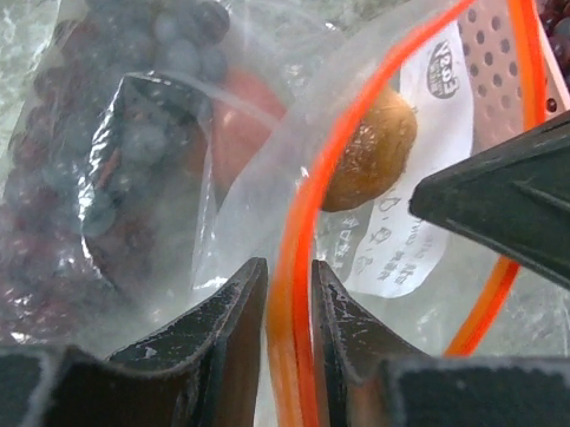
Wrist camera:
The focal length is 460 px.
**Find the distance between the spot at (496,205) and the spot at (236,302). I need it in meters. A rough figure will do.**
Around 0.09 meters, point to point.

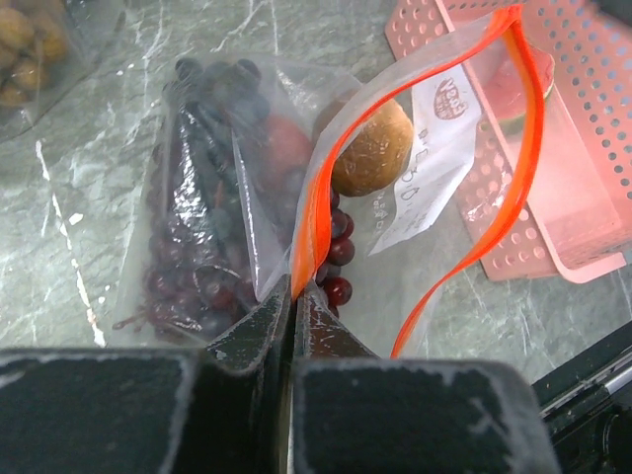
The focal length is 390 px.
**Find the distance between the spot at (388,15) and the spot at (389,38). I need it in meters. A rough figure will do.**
Around 0.04 meters, point to point.

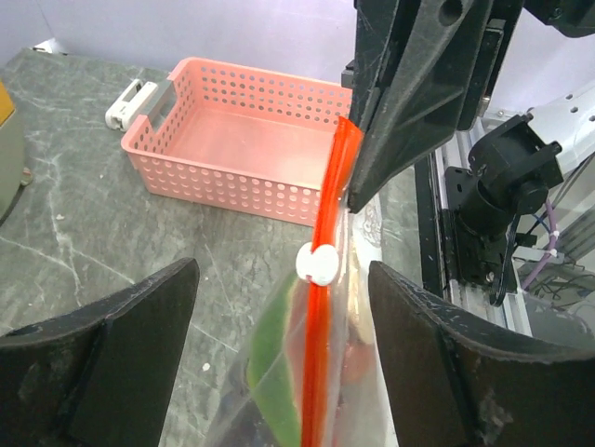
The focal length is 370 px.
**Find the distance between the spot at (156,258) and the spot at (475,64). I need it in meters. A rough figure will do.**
Around 0.37 meters, point to point.

